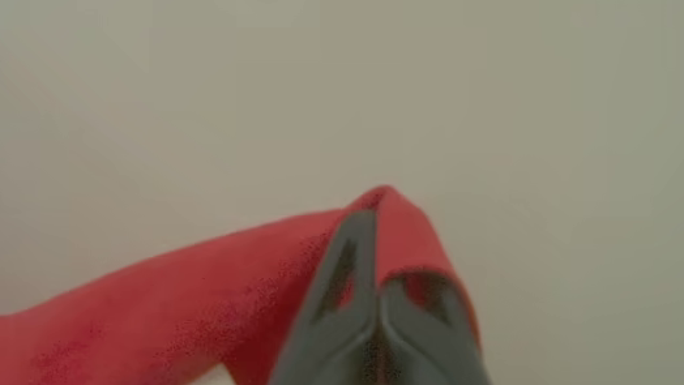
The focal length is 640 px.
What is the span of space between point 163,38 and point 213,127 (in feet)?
0.126

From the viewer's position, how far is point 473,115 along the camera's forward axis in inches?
9.25

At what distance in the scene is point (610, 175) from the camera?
0.753ft

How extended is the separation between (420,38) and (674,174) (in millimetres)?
105

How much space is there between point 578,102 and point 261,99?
0.120 m

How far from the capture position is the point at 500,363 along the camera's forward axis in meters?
0.261

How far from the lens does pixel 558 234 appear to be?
0.240 m

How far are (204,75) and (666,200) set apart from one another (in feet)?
0.601

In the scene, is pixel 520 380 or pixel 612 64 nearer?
pixel 612 64

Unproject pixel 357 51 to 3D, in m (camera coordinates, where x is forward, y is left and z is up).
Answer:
(0.239, -0.006, 0.052)

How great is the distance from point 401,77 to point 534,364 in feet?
0.424

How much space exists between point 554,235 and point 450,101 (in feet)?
0.215

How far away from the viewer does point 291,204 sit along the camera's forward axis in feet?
0.854

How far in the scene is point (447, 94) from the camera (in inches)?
9.26

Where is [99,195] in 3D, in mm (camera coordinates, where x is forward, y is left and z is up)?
(301, 109, -1)

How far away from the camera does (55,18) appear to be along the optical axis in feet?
0.880

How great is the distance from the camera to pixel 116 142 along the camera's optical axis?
289 mm

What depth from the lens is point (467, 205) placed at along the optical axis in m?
0.245

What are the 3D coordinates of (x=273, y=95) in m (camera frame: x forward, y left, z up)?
(0.252, 0.026, 0.038)
